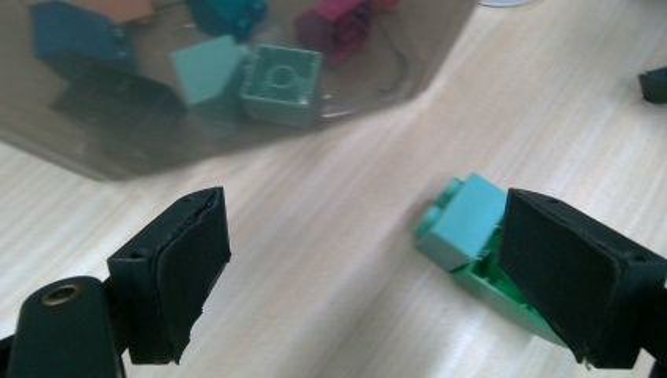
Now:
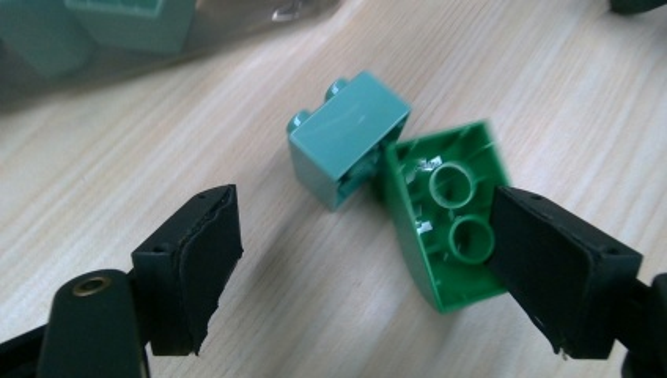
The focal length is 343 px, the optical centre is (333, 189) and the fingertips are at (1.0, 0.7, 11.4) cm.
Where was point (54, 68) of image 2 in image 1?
[215, 135]
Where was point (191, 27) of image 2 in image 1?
[319, 110]
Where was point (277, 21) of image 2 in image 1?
[379, 103]
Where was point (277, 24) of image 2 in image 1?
[380, 104]
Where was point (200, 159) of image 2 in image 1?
[323, 209]
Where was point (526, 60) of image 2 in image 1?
[574, 138]
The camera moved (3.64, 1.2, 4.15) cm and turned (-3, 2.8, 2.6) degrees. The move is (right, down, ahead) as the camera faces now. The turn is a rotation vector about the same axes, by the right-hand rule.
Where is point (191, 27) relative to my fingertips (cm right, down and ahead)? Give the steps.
Match in image 1: (319, 110)
Lens distortion: small
Without the rotation = (319, 110) rotated by (3, -2.8, -2.6) degrees = (298, 92)
Shift in x = 298 - 191 = 107 px
Pixels from centre = 298 - 333 = -35 px
Depth = (focal length * move right - pixels from centre * move ahead) / shift = (343 * 3.64 - (-35) * 4.15) / 107 = (1248.52 - (-145.25)) / 107 = 1393.77 / 107 = 13.0 cm
Right of the camera = (x - centre x) * depth / focal length = (191 - 333) * 13.0 / 343 = -5.4 cm
Down from the camera = (y - centre y) * depth / focal length = (27 - 189) * 13.0 / 343 = -6.1 cm
Offset = (right, down, depth) - fingertips = (-5.4, -6.1, 13.0) - (1.0, 0.7, 11.4) = (-6.4, -6.8, 1.6) cm
Between the fingers? no
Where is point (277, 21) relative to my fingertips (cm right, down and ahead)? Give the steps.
Match in image 1: (379, 103)
Lens distortion: small
Without the rotation = (379, 103) rotated by (3, -2.8, -2.6) degrees = (358, 82)
Shift in x = 358 - 277 = 81 px
Pixels from centre = 358 - 333 = 25 px
Depth = (focal length * move right - pixels from centre * move ahead) / shift = (343 * 3.64 - 25 * 4.15) / 81 = (1248.52 - 103.75) / 81 = 1144.77 / 81 = 14.1 cm
Right of the camera = (x - centre x) * depth / focal length = (277 - 333) * 14.1 / 343 = -2.3 cm
Down from the camera = (y - centre y) * depth / focal length = (21 - 189) * 14.1 / 343 = -6.9 cm
Offset = (right, down, depth) - fingertips = (-2.3, -6.9, 14.1) - (1.0, 0.7, 11.4) = (-3.3, -7.6, 2.7) cm
Between the fingers? no
